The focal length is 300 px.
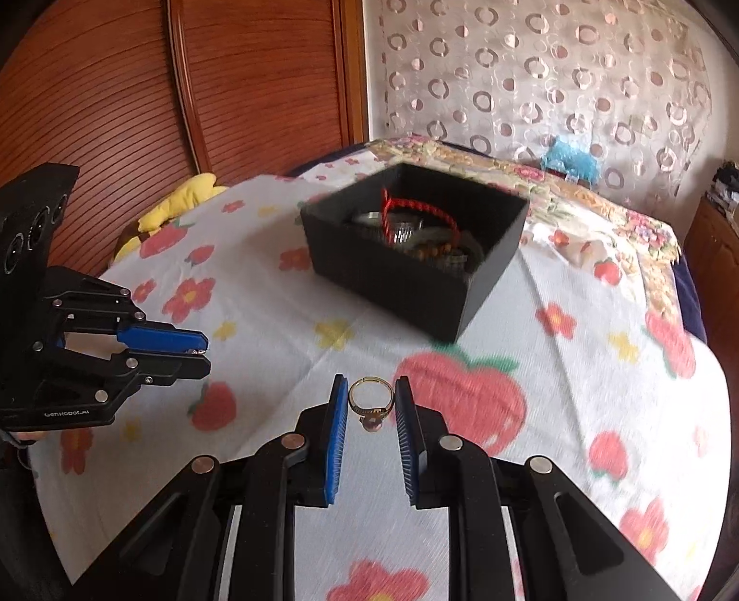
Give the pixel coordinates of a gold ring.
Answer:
(371,403)

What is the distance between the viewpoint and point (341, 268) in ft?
0.66

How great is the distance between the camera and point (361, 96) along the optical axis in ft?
5.94

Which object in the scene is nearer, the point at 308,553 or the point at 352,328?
the point at 308,553

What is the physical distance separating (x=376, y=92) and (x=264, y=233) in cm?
213.2

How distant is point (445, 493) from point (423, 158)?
1.25m

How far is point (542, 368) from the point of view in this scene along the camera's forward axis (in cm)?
15.7

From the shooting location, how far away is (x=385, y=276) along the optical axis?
175 millimetres

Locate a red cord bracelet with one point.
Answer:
(411, 211)

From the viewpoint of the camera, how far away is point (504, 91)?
4.405 feet

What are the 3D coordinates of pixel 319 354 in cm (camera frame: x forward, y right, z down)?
(17.7, -3.1, 3.3)

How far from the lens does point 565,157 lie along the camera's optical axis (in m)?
1.35

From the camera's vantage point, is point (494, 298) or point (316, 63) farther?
point (316, 63)

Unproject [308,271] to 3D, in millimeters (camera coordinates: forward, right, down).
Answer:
(234, -49, -23)

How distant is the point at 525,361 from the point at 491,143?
1953 mm

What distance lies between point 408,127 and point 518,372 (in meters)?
2.18

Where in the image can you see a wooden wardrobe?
(181,75)

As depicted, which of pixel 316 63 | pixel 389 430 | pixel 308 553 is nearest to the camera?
pixel 308 553

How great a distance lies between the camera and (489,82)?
135.4 centimetres

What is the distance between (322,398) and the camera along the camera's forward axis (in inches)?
6.13
